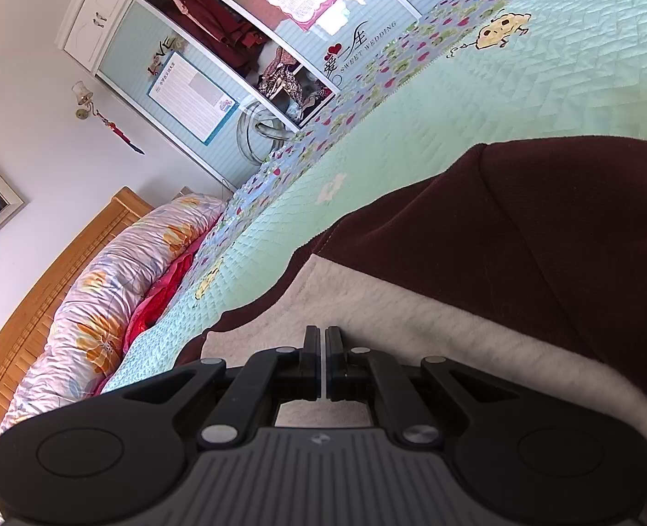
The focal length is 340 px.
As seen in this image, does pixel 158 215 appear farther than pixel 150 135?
No

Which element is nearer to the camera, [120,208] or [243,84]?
[120,208]

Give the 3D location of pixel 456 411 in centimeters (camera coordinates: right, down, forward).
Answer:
(2.9, 3.3, 6.7)

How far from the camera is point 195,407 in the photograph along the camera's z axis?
7.2 cm

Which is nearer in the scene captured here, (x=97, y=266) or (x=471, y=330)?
(x=471, y=330)

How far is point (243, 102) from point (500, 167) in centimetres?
224.6

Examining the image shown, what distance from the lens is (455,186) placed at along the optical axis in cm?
10.8

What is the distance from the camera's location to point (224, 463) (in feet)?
0.165

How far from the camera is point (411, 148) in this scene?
9.58 inches

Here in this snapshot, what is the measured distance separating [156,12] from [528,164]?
8.222ft

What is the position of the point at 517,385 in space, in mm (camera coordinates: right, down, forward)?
(46, 29, 68)

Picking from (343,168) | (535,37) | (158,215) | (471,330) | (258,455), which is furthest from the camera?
(158,215)

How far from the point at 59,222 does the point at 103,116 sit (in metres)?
0.906

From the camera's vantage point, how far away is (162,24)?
1.677m

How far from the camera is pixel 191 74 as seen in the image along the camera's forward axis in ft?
6.273

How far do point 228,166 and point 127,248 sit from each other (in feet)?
4.689

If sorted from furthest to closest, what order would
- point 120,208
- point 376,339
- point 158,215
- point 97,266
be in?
point 120,208
point 158,215
point 97,266
point 376,339

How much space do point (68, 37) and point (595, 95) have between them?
315.7 centimetres

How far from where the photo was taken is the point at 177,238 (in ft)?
4.015

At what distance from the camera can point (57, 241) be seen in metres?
1.359

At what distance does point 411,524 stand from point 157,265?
48.70 inches

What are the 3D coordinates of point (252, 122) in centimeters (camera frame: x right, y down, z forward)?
(-47.0, -92.8, 210.0)

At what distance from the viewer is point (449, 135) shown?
0.206 meters
